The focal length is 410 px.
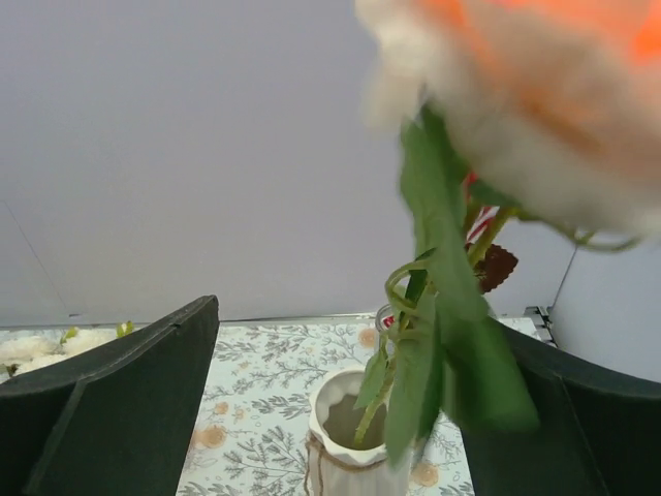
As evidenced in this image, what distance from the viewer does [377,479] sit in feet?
0.888

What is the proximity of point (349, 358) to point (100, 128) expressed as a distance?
1.426ft

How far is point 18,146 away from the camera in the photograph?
479mm

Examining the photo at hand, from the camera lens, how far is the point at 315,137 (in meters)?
0.472

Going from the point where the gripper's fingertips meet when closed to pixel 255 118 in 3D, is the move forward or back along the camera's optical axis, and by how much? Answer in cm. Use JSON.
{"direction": "forward", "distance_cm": 30.9}

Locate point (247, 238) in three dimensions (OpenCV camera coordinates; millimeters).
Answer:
(-116, -20, 563)

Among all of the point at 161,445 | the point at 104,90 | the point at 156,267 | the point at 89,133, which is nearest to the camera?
the point at 161,445

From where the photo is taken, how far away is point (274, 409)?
53.1 centimetres

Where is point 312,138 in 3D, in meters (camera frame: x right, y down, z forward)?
(-0.021, -0.133, 0.473)

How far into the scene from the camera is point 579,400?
0.065m

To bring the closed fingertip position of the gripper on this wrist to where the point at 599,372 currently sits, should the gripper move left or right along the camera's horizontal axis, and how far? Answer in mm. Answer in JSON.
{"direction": "right", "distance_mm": 54}

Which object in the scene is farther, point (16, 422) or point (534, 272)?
point (534, 272)

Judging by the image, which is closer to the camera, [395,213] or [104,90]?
[104,90]

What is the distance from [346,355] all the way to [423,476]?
188 mm

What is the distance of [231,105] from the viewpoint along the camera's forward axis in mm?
449

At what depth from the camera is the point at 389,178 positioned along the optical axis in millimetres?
506

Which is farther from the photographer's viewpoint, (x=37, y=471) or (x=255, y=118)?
(x=255, y=118)

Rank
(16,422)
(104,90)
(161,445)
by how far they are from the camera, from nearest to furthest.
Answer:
(16,422) < (161,445) < (104,90)

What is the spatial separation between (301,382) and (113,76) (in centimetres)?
43.4

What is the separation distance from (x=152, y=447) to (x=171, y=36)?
424 mm

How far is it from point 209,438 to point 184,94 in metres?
0.410

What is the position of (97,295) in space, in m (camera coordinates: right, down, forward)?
(-0.365, 0.066, 0.631)

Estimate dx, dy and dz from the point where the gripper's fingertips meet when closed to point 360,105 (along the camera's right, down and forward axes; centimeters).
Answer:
(3.5, -18.2, 30.0)

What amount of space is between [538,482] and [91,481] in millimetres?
85

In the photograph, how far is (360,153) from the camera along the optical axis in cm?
48.6

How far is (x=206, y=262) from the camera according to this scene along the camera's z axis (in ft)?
1.939

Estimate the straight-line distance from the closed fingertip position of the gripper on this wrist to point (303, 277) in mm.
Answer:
462
